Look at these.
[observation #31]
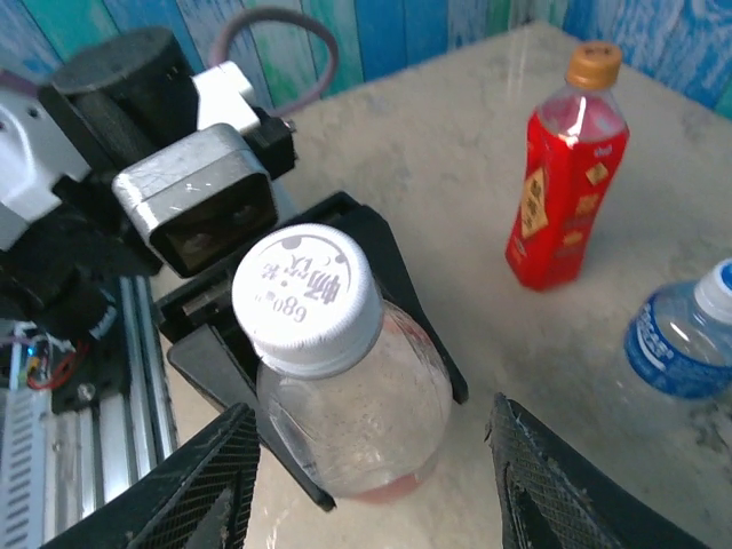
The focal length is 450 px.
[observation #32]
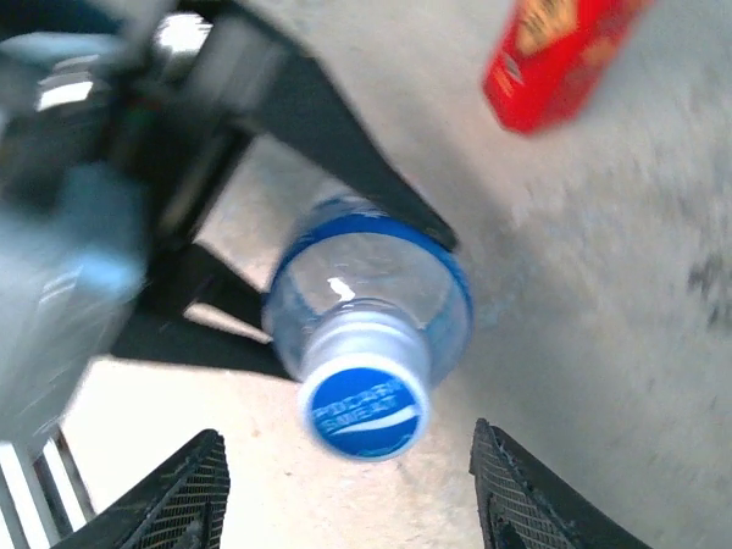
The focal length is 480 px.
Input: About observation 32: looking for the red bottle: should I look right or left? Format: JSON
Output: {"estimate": "right"}
